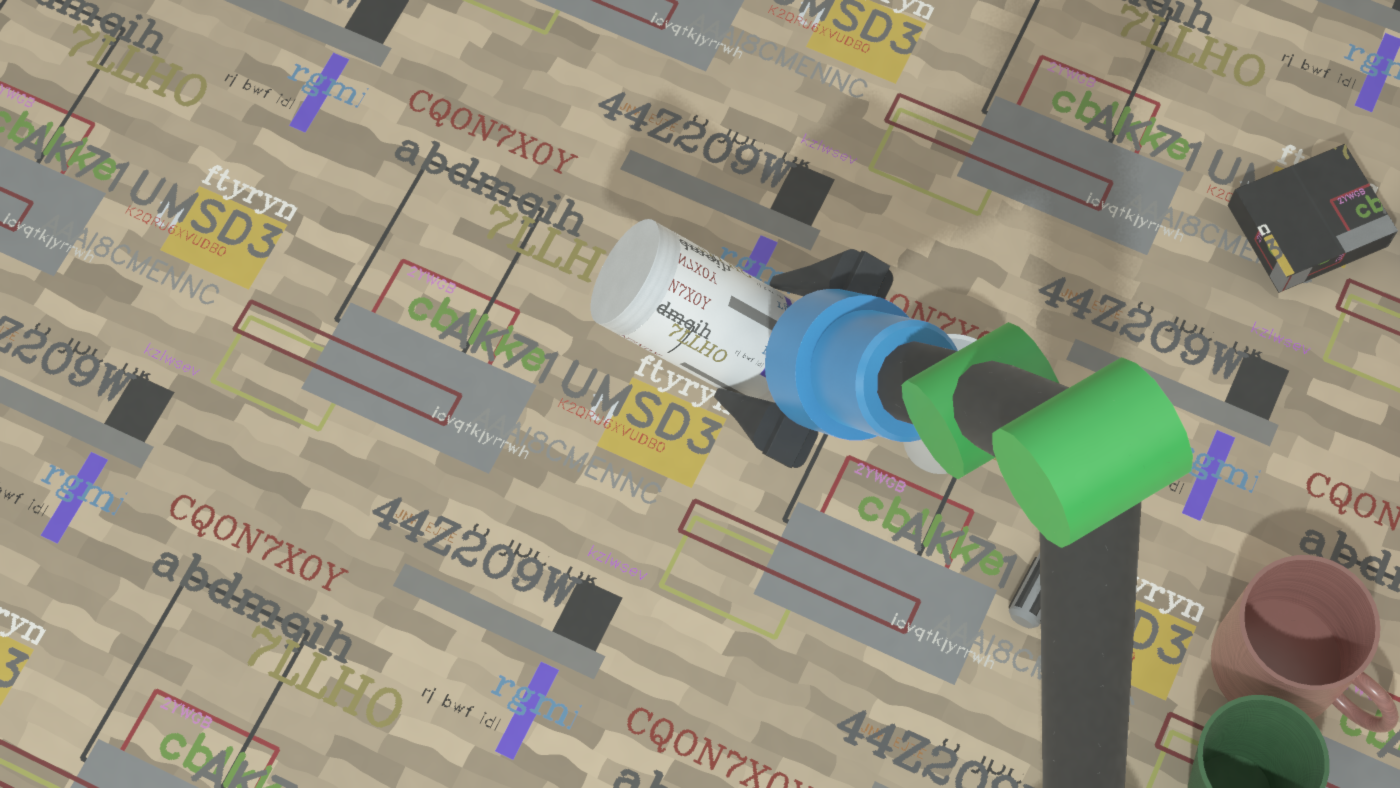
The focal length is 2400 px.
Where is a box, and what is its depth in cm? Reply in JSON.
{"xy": [1312, 218], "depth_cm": 163.8}
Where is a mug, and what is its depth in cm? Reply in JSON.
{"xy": [1303, 640], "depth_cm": 155.2}
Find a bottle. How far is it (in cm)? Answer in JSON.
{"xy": [689, 308], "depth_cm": 136.4}
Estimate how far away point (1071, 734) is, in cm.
114.9
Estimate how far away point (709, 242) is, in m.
1.662
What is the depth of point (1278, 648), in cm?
155.0
